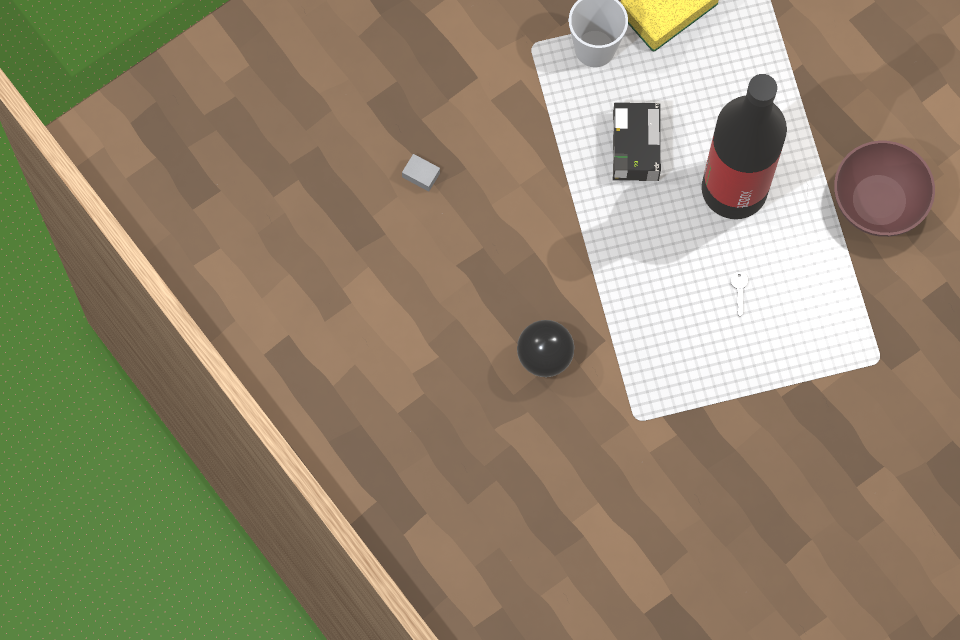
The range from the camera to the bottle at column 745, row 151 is 2.91 m.
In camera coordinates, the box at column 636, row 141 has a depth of 3.08 m.
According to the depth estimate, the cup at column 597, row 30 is 3.16 m from the camera.
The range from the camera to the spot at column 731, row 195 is 3.02 m.
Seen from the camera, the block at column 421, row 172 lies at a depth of 3.09 m.
